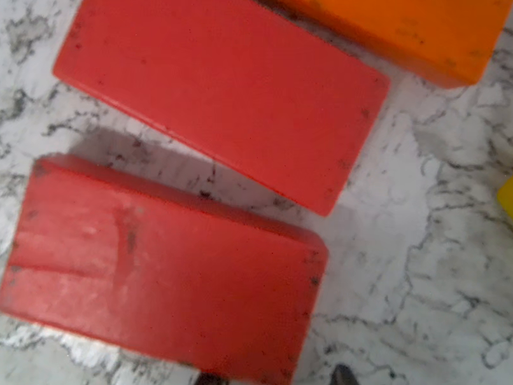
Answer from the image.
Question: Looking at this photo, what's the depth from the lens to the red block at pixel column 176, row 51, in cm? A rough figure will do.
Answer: ~8 cm

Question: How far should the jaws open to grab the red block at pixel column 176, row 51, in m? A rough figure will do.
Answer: ~0.03 m

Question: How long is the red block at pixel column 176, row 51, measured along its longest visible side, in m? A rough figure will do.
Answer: ~0.06 m

